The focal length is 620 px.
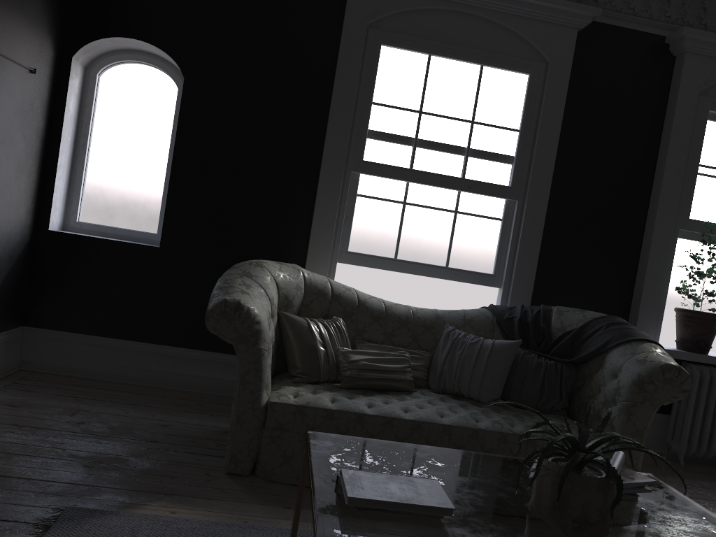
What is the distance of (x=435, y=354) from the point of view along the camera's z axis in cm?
426

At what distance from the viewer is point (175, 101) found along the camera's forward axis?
5.08m

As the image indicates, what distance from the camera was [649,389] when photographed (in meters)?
3.52

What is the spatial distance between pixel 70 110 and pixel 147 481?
310cm

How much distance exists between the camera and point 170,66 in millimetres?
5021

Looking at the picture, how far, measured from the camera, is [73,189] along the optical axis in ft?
16.4

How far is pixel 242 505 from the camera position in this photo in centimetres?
296

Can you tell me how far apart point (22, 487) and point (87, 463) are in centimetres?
40

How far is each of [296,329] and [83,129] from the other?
262 cm

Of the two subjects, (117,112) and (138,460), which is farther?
(117,112)

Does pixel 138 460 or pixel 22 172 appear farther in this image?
pixel 22 172

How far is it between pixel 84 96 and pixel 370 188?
241cm

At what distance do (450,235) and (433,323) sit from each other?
92 centimetres

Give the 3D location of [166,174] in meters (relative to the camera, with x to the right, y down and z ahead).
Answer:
(-1.56, -0.87, 5.06)

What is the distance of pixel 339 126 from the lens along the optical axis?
188 inches

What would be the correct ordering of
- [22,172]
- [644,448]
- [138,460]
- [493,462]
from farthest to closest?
[22,172] > [138,460] > [493,462] > [644,448]

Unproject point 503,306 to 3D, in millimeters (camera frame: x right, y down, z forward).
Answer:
(1075, 190, 4571)

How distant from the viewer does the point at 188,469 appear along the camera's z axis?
10.8ft

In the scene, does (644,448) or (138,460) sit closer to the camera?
(644,448)

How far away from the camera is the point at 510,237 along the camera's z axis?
5034 mm

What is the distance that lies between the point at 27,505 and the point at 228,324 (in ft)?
3.93

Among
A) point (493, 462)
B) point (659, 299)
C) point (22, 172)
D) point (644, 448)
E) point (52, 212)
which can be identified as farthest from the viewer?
point (659, 299)

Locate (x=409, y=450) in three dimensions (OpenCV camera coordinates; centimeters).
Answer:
(20, 65, 236)
